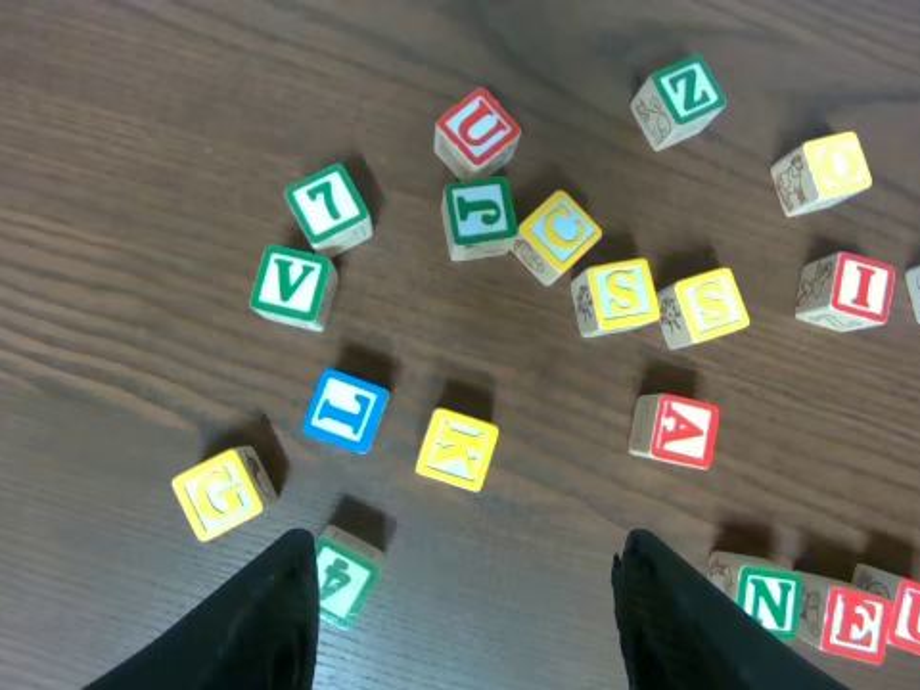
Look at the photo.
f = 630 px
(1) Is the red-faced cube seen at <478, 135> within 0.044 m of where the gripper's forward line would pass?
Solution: yes
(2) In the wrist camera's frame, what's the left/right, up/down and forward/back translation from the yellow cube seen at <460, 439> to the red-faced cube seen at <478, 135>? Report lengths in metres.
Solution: right: 0.008 m, up: 0.140 m, forward: 0.018 m
